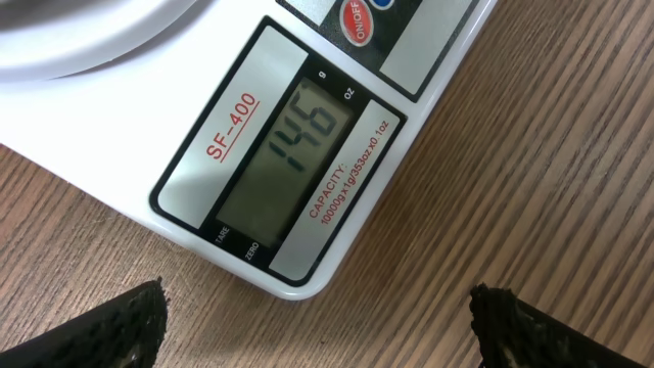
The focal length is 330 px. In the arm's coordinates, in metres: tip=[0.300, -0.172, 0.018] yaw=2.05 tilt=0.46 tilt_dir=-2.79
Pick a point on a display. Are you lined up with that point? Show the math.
Display: at (258, 209)
Where the gripper would land: (322, 287)
Offset right in the image ≈ -0.020 m
Offset up in the image ≈ 0.026 m
Image right, in the arm's axes = (cos(yaw), sin(yaw)) = (cos(2.05), sin(2.05)) = (-0.461, 0.887)
Image up, in the arm's axes = (-sin(yaw), cos(yaw)) = (-0.887, -0.461)
Move = offset right × image right + offset up × image up = -0.020 × (-0.461, 0.887) + 0.026 × (-0.887, -0.461) = (-0.014, -0.030) m
New position = tip + move = (0.300, -0.172) + (-0.014, -0.030) = (0.286, -0.202) m
Length of the move = √((-0.014)² + (-0.030)²) = 0.033 m
Lined up (within 0.02 m)? 0.033 ≥ 0.02, so no
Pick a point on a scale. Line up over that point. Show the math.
Scale: at (237, 133)
Where the gripper would land: (322, 287)
Offset right in the image ≈ -0.027 m
Offset up in the image ≈ 0.049 m
Image right, in the arm's axes = (cos(yaw), sin(yaw)) = (cos(2.05), sin(2.05)) = (-0.461, 0.887)
Image up, in the arm's axes = (-sin(yaw), cos(yaw)) = (-0.887, -0.461)
Move = offset right × image right + offset up × image up = -0.027 × (-0.461, 0.887) + 0.049 × (-0.887, -0.461) = (-0.031, -0.047) m
New position = tip + move = (0.300, -0.172) + (-0.031, -0.047) = (0.269, -0.219) m
Length of the move = √((-0.031)² + (-0.047)²) = 0.056 m
Lined up before moving (within 0.02 m)? 0.056 ≥ 0.02, so no
